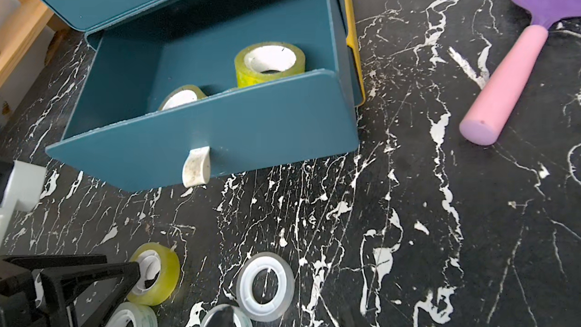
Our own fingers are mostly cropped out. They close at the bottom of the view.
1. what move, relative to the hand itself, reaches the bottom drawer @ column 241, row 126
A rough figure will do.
Left 0.03 m; up 0.03 m; forward 0.08 m.
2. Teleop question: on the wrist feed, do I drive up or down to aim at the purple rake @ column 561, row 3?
Up.
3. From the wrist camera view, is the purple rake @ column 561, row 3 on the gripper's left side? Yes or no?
No.
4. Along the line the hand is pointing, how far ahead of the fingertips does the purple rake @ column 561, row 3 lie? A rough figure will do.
0.22 m.
